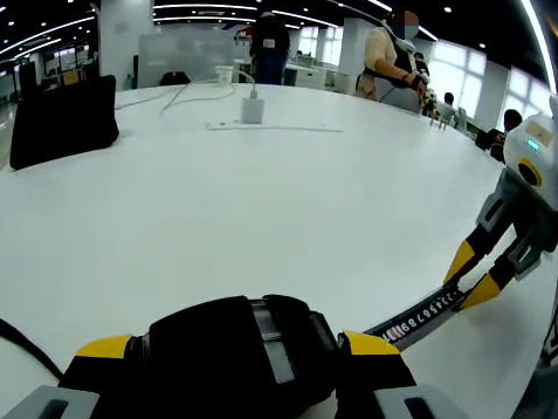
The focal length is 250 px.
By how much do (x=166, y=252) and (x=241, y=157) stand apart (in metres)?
0.20

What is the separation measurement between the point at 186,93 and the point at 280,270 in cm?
74.6

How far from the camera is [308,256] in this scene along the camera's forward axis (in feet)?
0.72

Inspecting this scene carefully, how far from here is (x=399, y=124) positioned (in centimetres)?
81.2

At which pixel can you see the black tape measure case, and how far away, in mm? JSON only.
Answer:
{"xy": [227, 378], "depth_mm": 54}

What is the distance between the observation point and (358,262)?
0.22 m

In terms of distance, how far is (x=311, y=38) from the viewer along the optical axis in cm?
532.9

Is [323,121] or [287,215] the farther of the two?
[323,121]

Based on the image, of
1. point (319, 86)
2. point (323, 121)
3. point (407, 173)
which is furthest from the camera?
point (319, 86)

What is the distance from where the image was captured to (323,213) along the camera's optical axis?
276mm

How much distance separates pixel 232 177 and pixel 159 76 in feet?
3.06

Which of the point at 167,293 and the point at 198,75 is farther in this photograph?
the point at 198,75

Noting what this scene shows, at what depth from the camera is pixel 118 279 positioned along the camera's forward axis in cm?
15.6

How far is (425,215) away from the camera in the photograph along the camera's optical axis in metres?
0.32

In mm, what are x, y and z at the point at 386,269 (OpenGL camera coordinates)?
(107, -57, -222)

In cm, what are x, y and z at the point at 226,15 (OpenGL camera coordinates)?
(-107.3, 479.9, -461.0)

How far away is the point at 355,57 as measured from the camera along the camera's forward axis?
16.563 ft

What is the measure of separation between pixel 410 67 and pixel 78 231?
175.1 centimetres
